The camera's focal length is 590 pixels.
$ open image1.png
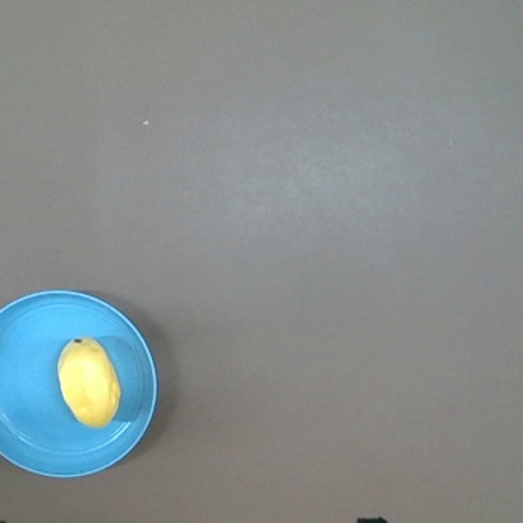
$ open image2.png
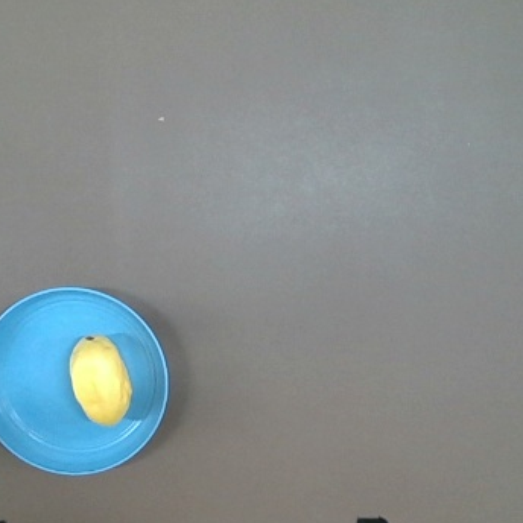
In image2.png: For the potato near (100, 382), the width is 5 centimeters.
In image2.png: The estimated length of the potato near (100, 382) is 9 centimeters.
